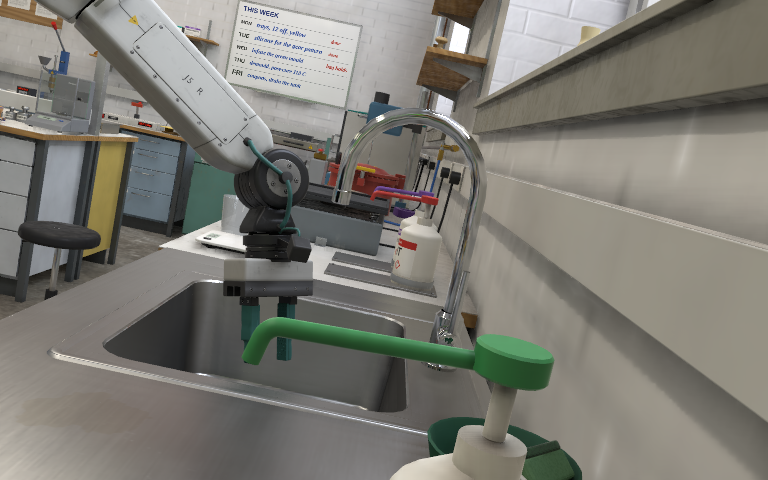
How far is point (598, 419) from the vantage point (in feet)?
2.275

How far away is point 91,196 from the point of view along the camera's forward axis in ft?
14.138

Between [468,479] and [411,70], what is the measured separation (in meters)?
6.606

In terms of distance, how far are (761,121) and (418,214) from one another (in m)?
1.308

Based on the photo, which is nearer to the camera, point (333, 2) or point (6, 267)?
point (6, 267)

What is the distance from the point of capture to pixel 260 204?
2.960 ft

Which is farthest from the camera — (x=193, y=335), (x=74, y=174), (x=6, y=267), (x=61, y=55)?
(x=61, y=55)

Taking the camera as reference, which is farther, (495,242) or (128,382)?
(495,242)

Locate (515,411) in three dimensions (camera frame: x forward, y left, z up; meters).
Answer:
(1.027, -0.191, -0.249)

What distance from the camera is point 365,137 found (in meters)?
0.987

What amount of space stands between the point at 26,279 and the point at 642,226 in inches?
149.37

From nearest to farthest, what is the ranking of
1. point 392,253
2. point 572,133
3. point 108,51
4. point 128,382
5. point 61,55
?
point 128,382 < point 108,51 < point 572,133 < point 392,253 < point 61,55

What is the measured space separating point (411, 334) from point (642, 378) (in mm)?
598

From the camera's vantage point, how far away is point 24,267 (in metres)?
3.692

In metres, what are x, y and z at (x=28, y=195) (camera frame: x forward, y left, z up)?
(3.650, 1.837, 0.230)

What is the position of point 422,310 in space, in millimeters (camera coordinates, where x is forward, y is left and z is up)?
(1388, -76, -139)

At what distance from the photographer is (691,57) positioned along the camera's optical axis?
0.590 m

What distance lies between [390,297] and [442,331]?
0.462 m

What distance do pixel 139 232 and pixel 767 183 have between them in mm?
6249

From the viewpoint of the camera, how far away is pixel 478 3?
123.22 inches

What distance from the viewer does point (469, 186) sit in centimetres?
177.5

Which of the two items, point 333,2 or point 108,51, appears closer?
point 108,51

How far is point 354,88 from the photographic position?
6.752m
